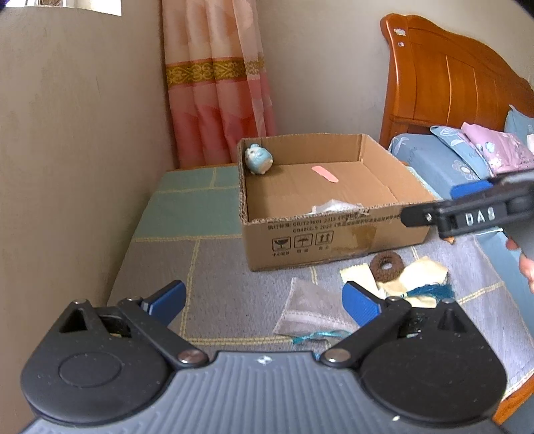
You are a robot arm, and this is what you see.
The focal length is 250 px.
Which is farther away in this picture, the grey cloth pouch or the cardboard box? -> the cardboard box
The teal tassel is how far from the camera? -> 23.8 centimeters
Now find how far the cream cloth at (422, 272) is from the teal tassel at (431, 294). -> 3.2 centimeters
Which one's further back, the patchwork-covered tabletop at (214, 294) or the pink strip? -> the pink strip
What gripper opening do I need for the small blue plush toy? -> 5.6 centimeters
